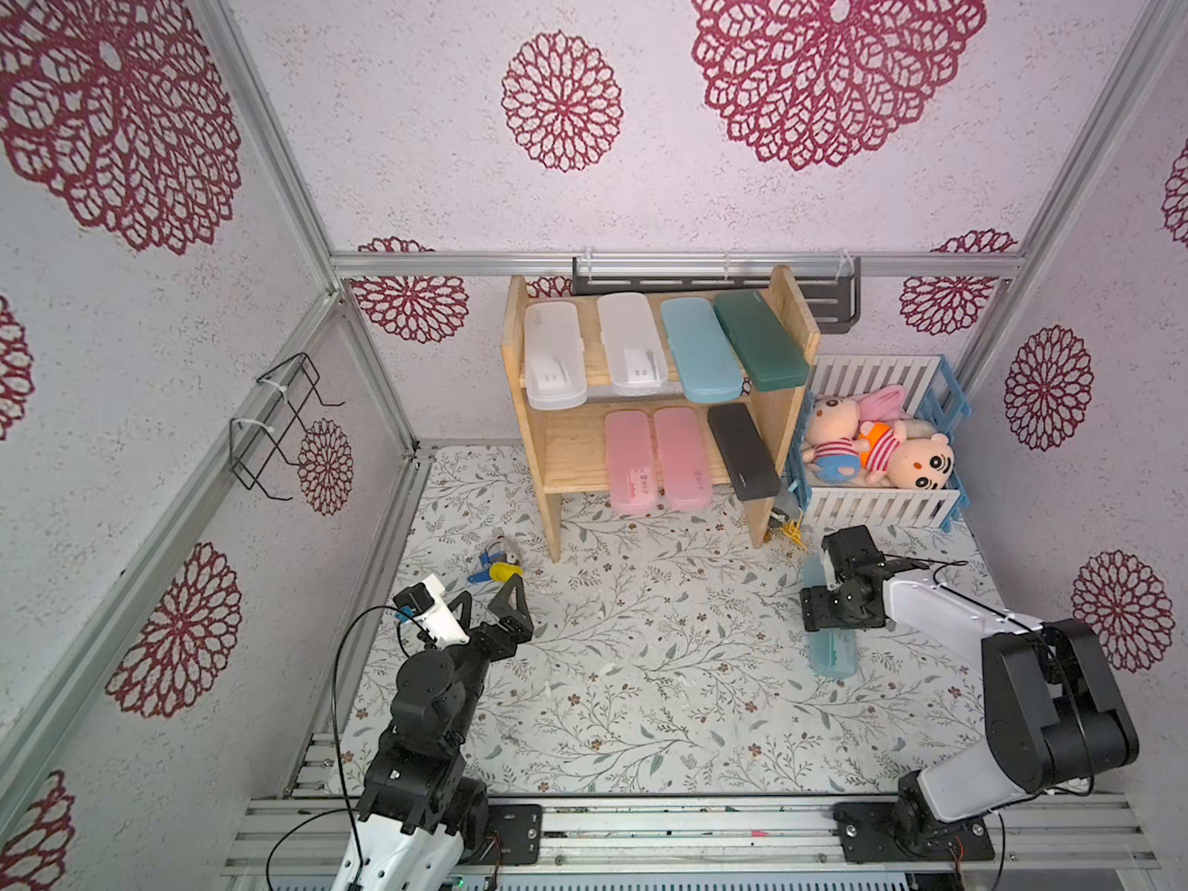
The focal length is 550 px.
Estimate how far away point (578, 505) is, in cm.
113.3
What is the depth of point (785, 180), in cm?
86.8
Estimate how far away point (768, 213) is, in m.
0.91
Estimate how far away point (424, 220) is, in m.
0.91
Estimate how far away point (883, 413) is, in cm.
114.6
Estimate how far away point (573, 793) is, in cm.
79.5
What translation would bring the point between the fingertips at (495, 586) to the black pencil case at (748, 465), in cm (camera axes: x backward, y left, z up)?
-13.6, -37.1, 17.2
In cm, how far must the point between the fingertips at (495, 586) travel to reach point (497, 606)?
10.2
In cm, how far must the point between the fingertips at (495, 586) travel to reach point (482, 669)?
12.8
